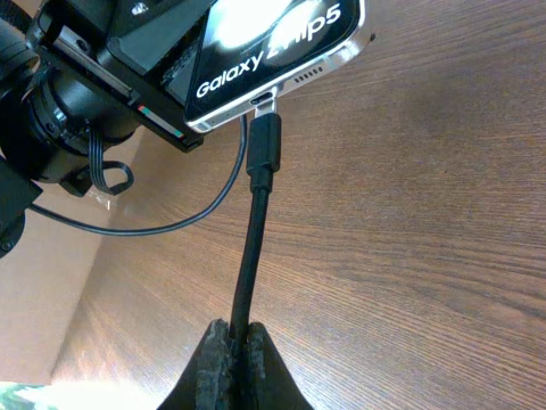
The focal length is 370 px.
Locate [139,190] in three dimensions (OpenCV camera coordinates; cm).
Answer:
(-26.4, -2.8, 70.9)

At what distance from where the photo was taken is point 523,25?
0.823ft

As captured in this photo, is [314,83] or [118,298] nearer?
[314,83]

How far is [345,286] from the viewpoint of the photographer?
28.0 cm

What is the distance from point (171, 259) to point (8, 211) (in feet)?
1.035

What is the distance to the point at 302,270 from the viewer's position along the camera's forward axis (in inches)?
12.50

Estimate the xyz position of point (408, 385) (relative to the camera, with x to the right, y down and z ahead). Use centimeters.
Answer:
(7.9, 10.6, 22.2)

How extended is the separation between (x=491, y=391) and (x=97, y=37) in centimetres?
26.3

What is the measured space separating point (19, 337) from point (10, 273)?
13.4 cm

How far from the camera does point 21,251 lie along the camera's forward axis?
0.704 m

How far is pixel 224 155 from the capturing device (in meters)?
0.496

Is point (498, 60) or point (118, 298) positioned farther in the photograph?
point (118, 298)

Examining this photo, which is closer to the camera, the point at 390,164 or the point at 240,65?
the point at 240,65

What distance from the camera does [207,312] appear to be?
15.68 inches

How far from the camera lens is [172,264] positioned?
0.496 m

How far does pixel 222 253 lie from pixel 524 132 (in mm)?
295

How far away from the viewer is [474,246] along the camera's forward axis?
0.224m

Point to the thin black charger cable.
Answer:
(253, 251)
